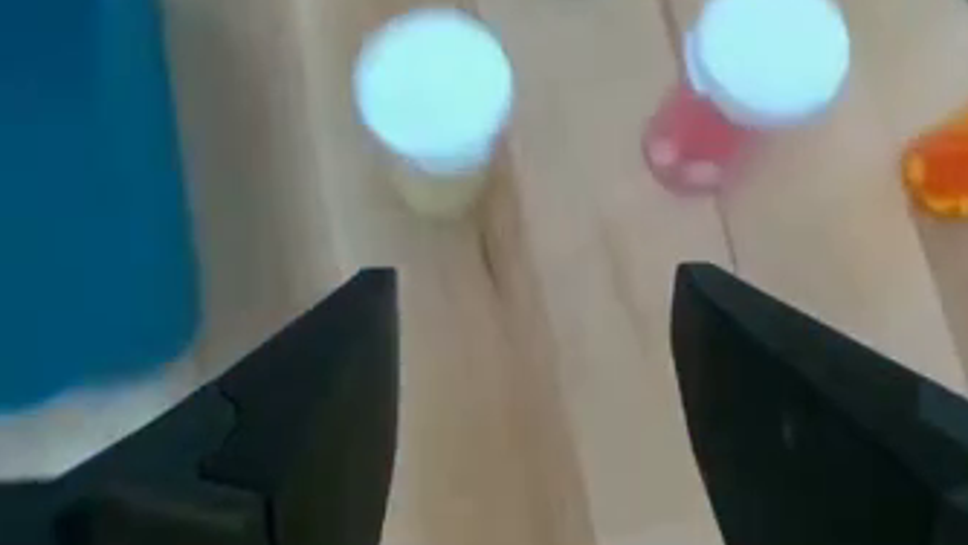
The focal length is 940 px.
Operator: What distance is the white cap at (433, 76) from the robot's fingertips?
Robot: The white cap at (433, 76) is 64 millimeters away.
